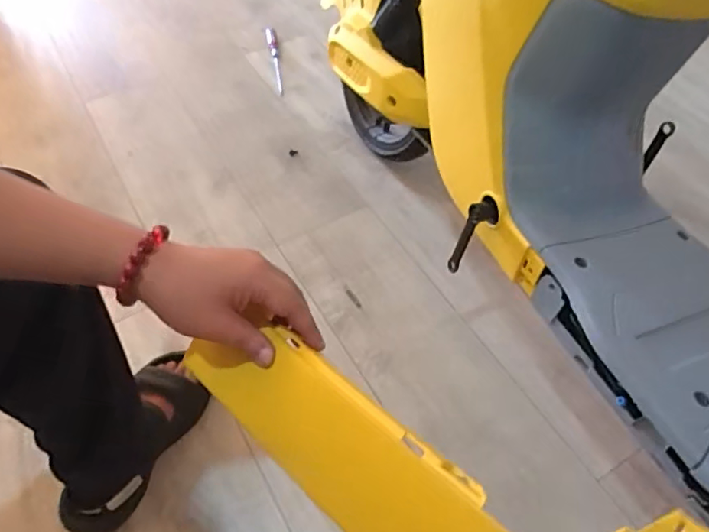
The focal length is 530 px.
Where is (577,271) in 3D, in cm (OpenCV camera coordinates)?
(25.0, 0.6, 60.1)

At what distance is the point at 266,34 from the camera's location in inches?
52.58

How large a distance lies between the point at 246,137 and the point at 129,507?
74.4 cm

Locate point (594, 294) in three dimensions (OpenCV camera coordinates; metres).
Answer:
(0.263, 0.031, 0.585)

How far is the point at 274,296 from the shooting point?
390mm

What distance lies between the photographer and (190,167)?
1.100 metres

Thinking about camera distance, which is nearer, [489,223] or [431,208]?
[489,223]

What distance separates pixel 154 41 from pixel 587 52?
3.685 ft

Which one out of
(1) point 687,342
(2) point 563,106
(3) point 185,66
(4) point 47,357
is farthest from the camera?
(3) point 185,66

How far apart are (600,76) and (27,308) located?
621 mm

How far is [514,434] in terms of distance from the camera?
0.777m

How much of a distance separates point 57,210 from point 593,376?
1.791 feet

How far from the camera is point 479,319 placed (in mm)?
885

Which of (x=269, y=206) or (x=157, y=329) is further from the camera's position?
(x=269, y=206)

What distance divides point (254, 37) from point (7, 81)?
61.1 centimetres

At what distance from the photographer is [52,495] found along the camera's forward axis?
734mm

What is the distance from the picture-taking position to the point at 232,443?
0.762 meters

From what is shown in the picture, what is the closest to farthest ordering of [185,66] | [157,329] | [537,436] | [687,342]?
[687,342]
[537,436]
[157,329]
[185,66]

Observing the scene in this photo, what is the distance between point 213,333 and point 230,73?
1.026 m

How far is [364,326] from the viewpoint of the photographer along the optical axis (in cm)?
89.5

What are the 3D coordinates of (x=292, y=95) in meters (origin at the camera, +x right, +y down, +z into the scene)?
(-0.143, -0.395, 1.230)

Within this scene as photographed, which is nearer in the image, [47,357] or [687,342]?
[47,357]

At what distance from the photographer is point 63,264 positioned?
35.4 centimetres
